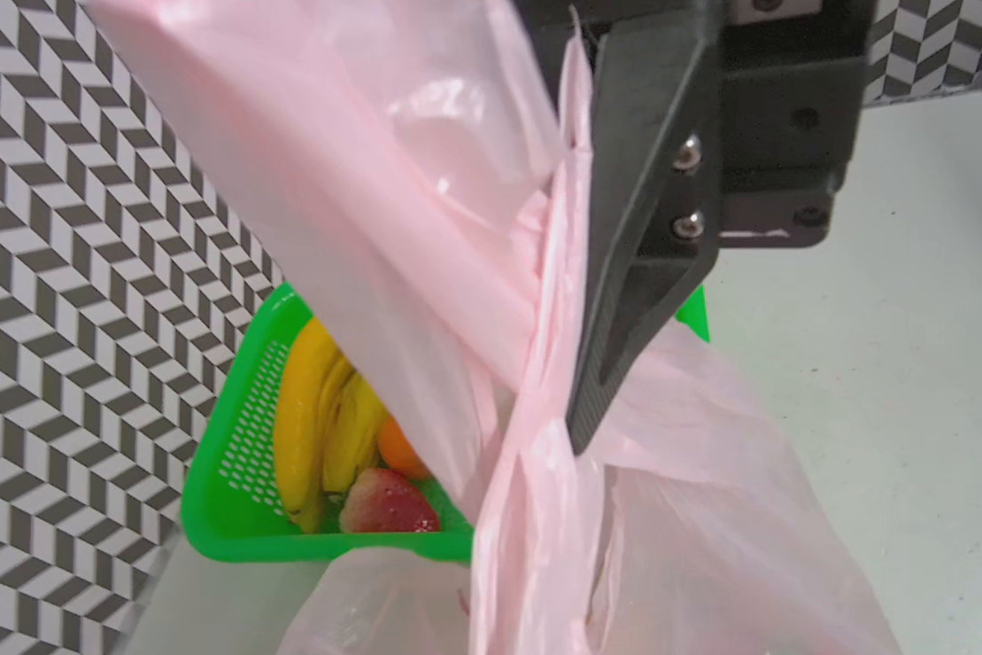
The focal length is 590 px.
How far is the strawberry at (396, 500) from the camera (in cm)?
41.9
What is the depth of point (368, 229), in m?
0.071
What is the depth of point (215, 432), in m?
0.459
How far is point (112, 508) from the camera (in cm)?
53.1
